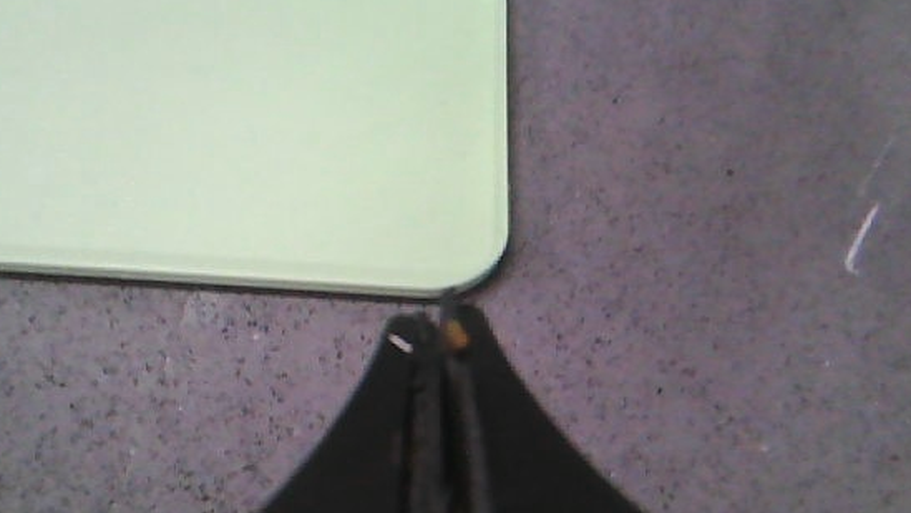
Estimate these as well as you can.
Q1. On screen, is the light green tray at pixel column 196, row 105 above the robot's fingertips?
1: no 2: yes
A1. 2

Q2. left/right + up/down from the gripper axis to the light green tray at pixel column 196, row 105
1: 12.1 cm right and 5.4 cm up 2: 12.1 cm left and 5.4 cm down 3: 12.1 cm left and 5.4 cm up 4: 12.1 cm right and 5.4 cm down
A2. 2

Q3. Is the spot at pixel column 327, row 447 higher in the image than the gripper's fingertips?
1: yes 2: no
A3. 2

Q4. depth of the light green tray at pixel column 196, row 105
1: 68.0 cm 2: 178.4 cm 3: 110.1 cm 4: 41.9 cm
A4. 4

